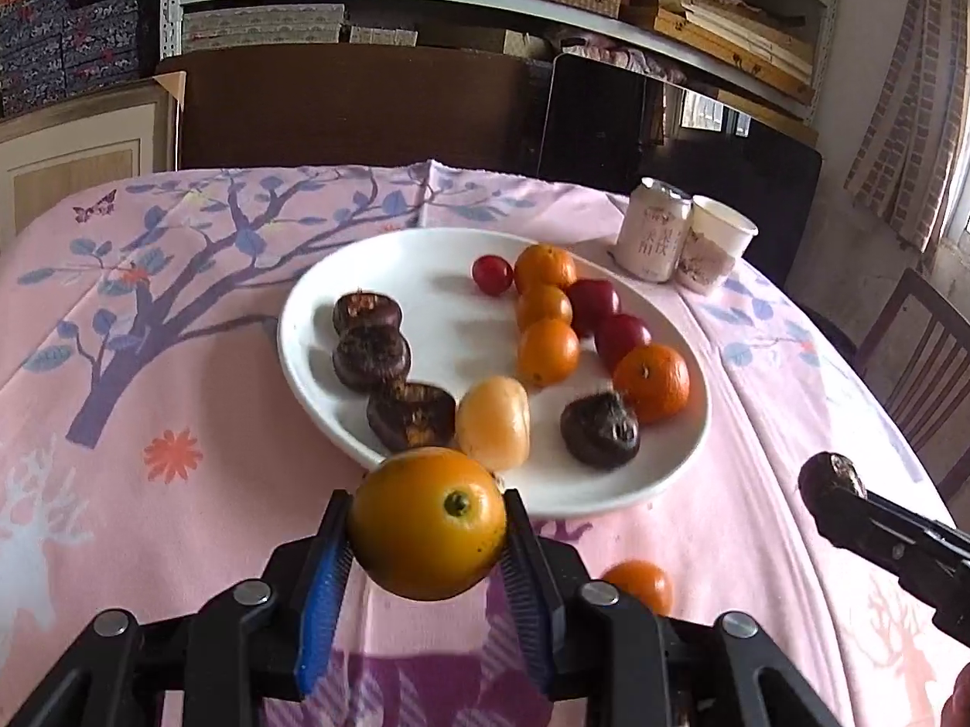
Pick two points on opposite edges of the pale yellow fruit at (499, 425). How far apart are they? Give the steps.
Physical span ≈ 3.3 cm
Endpoints: (456, 424), (530, 426)
Apparent span = √((530 − 456)² + (426 − 424)²) = 74 px
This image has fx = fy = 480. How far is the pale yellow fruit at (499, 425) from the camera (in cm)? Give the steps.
Depth = focal length × physical span / apparent span = 480 × 3.3 / 74 = 21.4 cm
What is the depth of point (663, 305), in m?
0.384
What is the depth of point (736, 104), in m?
0.932
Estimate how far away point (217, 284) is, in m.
0.322
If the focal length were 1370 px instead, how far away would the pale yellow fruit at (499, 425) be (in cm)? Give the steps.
Depth = focal length × physical span / apparent span = 1370 × 3.3 / 74 = 61.1 cm
